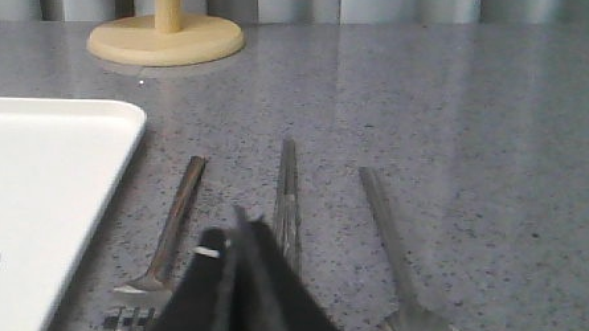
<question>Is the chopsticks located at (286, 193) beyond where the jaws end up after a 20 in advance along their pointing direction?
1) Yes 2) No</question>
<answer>2) No</answer>
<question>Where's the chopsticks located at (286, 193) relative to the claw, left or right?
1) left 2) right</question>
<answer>2) right</answer>
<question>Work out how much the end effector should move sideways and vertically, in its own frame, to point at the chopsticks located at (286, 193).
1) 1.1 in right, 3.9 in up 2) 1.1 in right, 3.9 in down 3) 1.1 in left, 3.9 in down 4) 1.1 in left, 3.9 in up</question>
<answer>2) 1.1 in right, 3.9 in down</answer>
